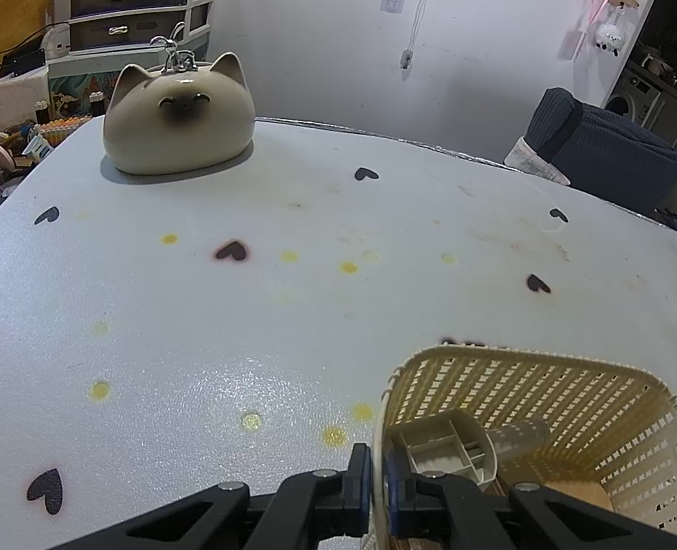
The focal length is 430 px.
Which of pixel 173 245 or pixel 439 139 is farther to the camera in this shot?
pixel 439 139

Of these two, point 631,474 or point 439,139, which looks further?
point 439,139

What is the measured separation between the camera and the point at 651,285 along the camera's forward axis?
1.466 ft

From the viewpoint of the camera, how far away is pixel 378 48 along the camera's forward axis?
1061 mm

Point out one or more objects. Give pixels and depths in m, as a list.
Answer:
- shiny cat pot (180,116): 0.402 m

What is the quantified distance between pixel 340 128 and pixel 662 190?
0.72m

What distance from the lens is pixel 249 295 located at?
1.085 ft

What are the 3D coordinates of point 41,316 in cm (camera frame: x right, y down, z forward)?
(-24.0, 2.1, 28.6)

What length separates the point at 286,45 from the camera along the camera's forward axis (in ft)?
3.53

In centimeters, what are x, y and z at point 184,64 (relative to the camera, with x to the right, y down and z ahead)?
(-16.7, -23.1, 40.2)

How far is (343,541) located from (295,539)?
0.17m

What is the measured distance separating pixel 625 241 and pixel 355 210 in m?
0.39

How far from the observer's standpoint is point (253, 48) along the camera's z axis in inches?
42.61

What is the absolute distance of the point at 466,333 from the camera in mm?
335

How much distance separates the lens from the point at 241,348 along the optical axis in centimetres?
29.3

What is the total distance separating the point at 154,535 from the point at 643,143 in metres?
0.96

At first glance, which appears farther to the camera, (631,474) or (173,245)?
(173,245)

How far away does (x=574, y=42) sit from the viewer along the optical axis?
947 mm
